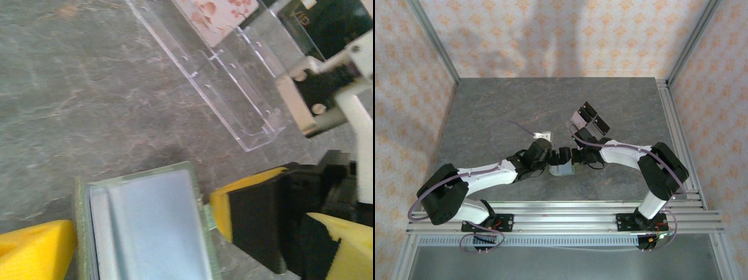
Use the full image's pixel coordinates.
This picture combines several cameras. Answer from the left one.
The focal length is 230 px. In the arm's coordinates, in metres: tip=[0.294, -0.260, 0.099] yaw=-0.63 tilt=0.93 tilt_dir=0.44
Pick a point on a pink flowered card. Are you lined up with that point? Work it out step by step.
Pink flowered card: pixel (215, 14)
Going straight down, the gripper lands at: (127, 223)
Error right in the picture ≈ 0.060 m
Error up in the picture ≈ 0.184 m
Picture right, in the arm's axes = (cos(yaw), sin(yaw)) = (cos(-0.63), sin(-0.63)) = (0.808, -0.589)
Picture up, in the arm's axes = (-sin(yaw), cos(yaw)) = (0.589, 0.808)
Move = error right × picture right + error up × picture up = 0.060 × (0.808, -0.589) + 0.184 × (0.589, 0.808) = (0.157, 0.113) m
Target = tip + move = (0.294, -0.260) + (0.157, 0.113) = (0.451, -0.147) m
Distance to move = √(0.157² + 0.113²) = 0.193 m
Lined up (within 0.02 m)? 0.193 ≥ 0.02, so no
